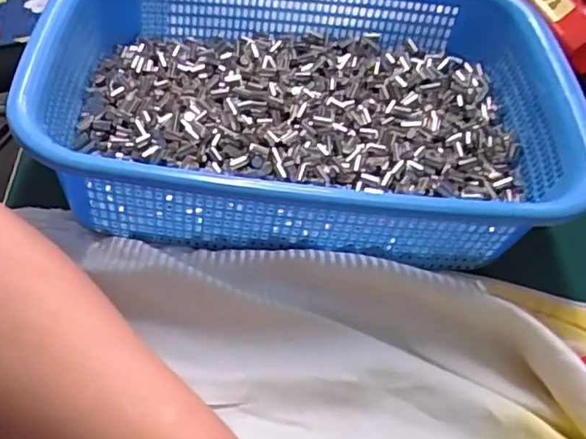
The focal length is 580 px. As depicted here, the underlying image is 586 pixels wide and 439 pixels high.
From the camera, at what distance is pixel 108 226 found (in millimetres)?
295

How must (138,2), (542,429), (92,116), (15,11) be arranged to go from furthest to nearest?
(15,11) > (138,2) > (92,116) > (542,429)

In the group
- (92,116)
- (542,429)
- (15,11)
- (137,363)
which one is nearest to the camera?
(137,363)

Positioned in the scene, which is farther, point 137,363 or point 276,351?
point 276,351

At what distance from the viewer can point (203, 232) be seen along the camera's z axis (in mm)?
293

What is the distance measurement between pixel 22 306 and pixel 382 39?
0.311 metres

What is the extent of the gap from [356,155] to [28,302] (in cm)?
20.0

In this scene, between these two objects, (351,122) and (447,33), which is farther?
(447,33)

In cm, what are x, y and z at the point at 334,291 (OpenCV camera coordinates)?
(2.0, 3.6, 29.0)

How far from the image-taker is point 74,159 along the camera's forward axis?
241mm

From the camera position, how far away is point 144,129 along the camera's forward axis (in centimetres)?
32.8

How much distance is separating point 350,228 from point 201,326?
87mm

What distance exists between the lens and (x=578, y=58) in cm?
44.6

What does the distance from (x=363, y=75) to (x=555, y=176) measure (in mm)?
131

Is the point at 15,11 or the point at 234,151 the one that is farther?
the point at 15,11

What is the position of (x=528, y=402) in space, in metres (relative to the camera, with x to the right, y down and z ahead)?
(0.109, 0.086, 0.280)

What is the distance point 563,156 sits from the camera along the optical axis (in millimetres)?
317

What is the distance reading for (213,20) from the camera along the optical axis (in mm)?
406

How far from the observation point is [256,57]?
384 millimetres

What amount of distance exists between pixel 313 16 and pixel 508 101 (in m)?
0.137

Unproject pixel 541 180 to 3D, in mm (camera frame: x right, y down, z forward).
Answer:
(129, -20, 328)

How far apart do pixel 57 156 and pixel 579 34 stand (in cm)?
36.4

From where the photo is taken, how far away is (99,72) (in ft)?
1.173
